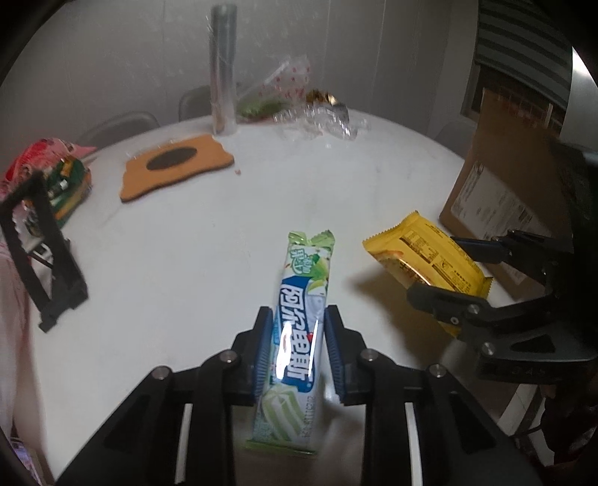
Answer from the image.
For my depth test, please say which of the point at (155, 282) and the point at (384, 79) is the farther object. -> point at (384, 79)
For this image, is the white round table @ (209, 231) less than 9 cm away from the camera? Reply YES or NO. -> NO
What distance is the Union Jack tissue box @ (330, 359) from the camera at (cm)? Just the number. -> Not in view
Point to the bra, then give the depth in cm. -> No bra in view
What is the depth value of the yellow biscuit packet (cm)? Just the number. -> 15.2
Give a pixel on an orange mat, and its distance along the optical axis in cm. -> (176, 168), 30.0 cm
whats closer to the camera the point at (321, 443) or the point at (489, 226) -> point at (321, 443)
